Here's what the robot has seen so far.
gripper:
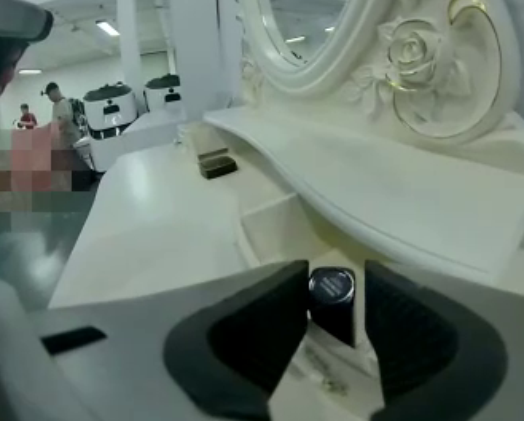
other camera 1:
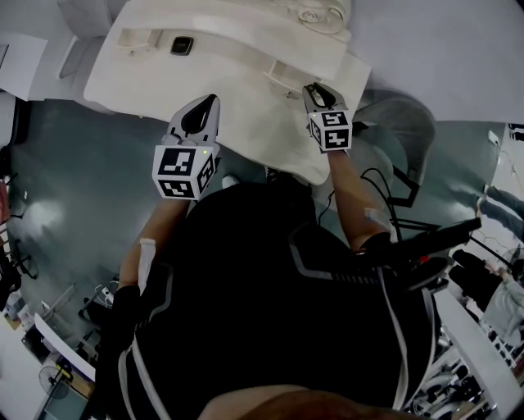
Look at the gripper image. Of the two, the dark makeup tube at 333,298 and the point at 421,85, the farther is the point at 421,85.
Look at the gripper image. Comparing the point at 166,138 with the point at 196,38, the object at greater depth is the point at 166,138.
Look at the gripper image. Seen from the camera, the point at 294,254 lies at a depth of 240 mm.
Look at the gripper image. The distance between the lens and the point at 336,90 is 296 mm.
